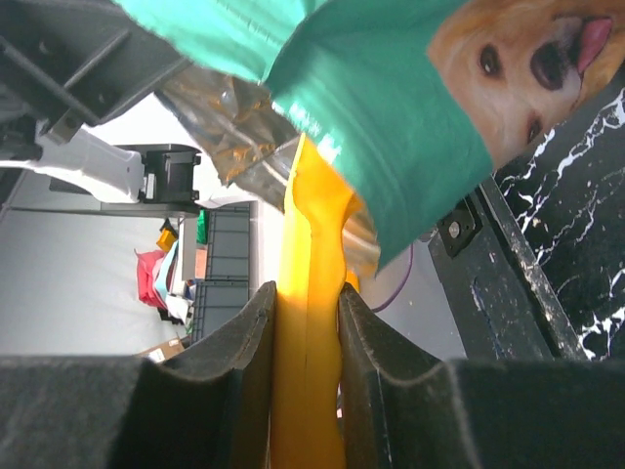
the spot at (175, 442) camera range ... 43 mm
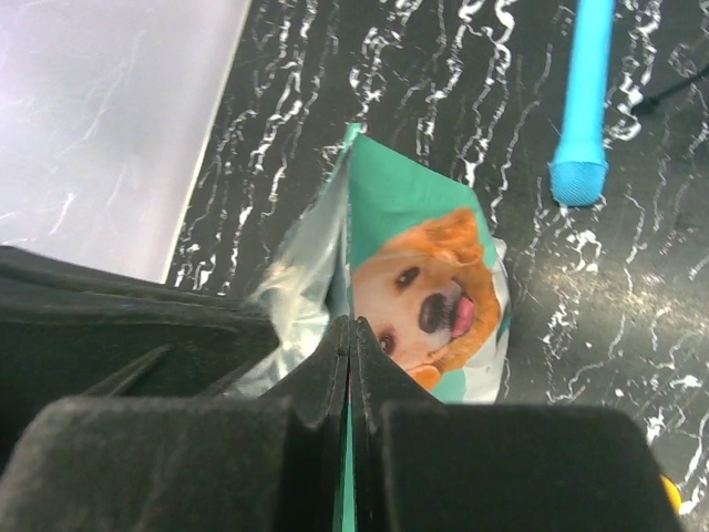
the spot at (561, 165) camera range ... 397 mm
